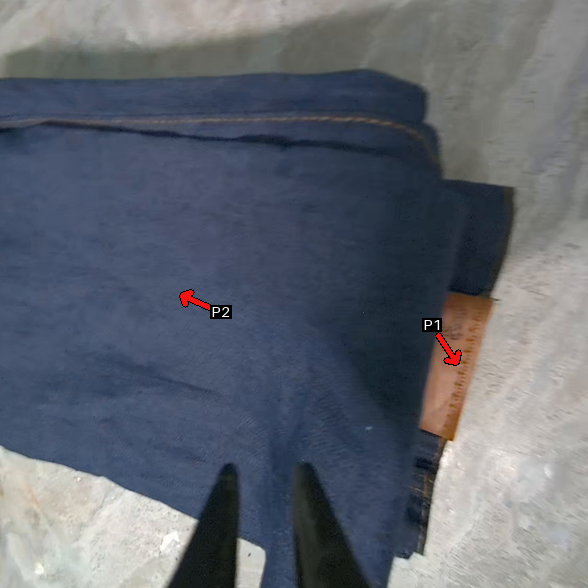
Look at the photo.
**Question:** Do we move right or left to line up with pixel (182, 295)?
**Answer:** The answer is left.

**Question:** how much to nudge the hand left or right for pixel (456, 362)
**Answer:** Roughly 9.1cm to the right for pixel (456, 362).

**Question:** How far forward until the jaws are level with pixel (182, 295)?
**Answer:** Approximately 9.8cm.

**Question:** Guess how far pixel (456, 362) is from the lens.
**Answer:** About 16.4cm.

